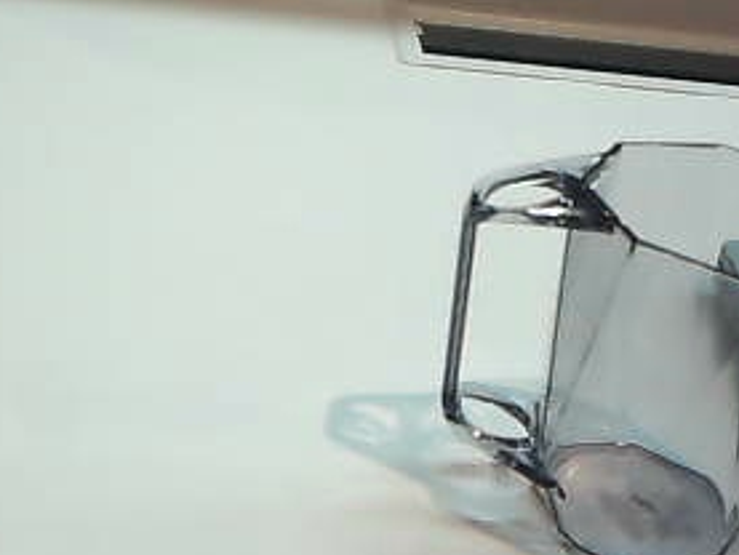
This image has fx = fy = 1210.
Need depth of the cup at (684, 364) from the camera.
31 cm
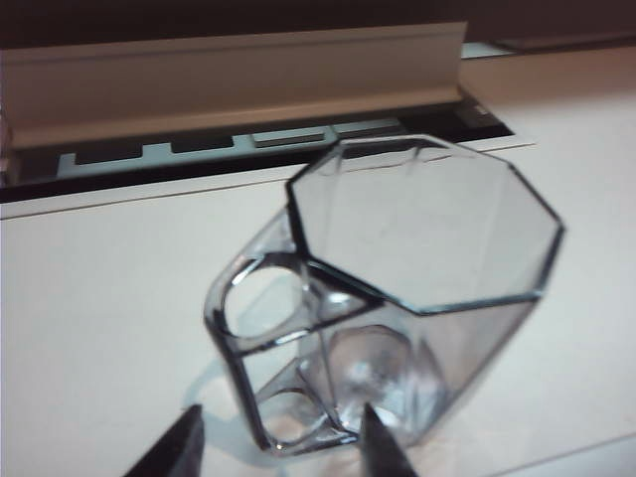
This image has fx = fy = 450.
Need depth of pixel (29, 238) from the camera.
26 cm
